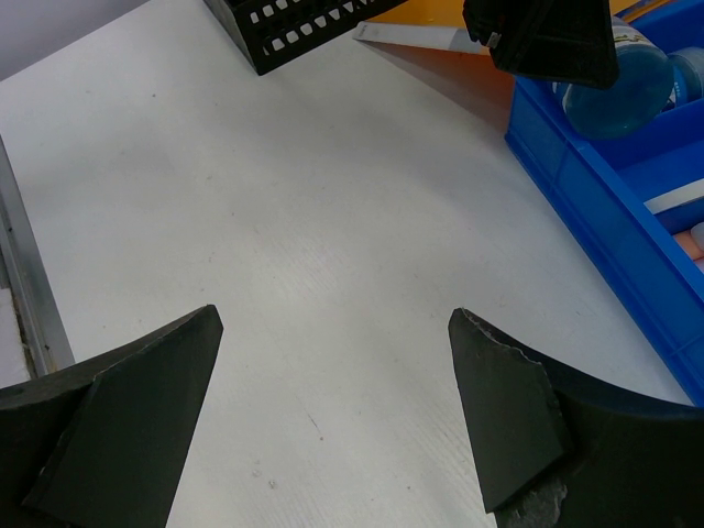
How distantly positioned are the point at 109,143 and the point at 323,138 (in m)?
0.290

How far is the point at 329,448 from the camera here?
0.324 metres

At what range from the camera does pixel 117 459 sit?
86 millimetres

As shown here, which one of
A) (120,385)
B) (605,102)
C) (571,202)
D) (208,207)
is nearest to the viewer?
(120,385)

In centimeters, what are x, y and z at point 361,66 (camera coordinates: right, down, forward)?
(1.1, -25.5, 53.6)

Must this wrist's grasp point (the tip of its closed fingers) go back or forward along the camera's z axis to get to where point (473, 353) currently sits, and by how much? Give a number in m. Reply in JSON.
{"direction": "back", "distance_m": 0.025}

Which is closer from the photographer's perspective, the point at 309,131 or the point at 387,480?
the point at 387,480

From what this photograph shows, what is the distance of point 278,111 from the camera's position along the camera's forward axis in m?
0.522

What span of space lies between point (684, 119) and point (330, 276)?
32.8 cm

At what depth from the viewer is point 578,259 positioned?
36.2cm

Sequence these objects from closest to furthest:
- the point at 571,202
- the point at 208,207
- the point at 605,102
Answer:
the point at 605,102 → the point at 571,202 → the point at 208,207

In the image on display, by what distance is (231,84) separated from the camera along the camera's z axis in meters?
0.567

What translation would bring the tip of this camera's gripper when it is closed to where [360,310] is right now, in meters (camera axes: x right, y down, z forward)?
(0.013, 0.018, 0.225)

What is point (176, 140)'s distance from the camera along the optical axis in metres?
0.531

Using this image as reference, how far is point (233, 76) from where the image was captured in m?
0.574

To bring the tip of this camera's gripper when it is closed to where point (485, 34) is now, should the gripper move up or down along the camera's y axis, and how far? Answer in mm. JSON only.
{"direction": "up", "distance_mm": 160}

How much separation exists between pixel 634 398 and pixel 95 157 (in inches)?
24.60

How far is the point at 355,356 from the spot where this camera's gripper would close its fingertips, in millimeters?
213

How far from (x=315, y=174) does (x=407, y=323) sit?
0.198 meters

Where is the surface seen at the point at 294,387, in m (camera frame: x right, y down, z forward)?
(-0.047, 0.096, 0.351)

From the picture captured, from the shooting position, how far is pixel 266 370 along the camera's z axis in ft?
1.191

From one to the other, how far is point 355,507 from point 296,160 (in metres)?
0.344

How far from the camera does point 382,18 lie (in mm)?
557

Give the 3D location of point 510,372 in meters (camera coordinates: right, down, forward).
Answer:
(0.035, 0.023, 0.096)

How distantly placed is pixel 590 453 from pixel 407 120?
0.456m

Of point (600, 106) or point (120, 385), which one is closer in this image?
point (120, 385)
